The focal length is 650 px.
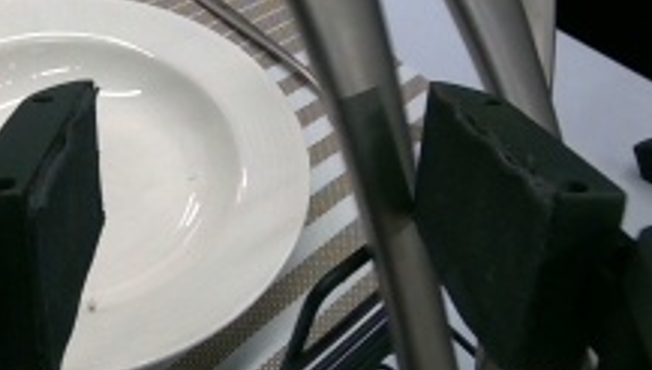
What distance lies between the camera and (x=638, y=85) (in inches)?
17.65

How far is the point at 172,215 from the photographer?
0.284 m

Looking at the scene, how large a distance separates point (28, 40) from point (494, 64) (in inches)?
9.55

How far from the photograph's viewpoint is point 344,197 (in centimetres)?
32.7

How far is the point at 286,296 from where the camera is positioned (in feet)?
0.929

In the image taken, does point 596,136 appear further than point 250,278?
Yes

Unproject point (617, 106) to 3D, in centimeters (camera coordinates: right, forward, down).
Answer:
(17.5, 42.9, -4.9)

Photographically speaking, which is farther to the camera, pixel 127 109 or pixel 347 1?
pixel 127 109

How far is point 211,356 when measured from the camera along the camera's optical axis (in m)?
0.257

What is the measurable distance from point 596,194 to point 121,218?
0.762 ft

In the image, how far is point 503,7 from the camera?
0.146m

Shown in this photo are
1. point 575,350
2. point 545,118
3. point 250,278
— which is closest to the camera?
point 575,350

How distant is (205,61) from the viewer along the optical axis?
1.040ft

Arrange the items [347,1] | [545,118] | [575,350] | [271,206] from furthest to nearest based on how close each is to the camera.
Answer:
[271,206] → [545,118] → [347,1] → [575,350]

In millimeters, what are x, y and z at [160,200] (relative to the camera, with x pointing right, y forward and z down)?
(-75, 288, 7)

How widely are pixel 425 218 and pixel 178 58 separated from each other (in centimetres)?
24.1

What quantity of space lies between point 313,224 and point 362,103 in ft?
0.685

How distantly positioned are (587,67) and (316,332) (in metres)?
0.280

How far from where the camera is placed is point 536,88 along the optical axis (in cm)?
14.9

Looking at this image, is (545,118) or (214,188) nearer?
(545,118)

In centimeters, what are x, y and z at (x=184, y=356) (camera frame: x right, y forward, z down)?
(-5.6, 25.4, 6.7)

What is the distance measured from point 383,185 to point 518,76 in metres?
0.060

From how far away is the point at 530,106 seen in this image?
14.8 cm
